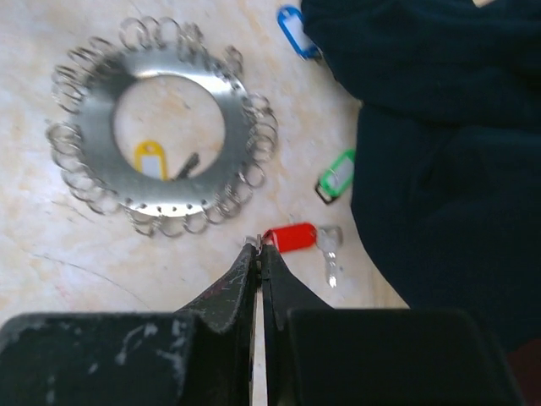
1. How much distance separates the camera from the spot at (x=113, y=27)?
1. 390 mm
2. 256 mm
2
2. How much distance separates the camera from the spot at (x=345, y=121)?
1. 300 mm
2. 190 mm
1
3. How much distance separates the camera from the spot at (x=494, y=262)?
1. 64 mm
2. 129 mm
2
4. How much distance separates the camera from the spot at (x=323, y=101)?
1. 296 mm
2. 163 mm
1
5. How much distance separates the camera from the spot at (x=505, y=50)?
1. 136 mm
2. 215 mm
2
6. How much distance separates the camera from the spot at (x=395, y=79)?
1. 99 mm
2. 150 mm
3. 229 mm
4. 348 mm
3
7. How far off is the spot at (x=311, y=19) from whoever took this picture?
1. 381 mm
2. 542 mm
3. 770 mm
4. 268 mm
4
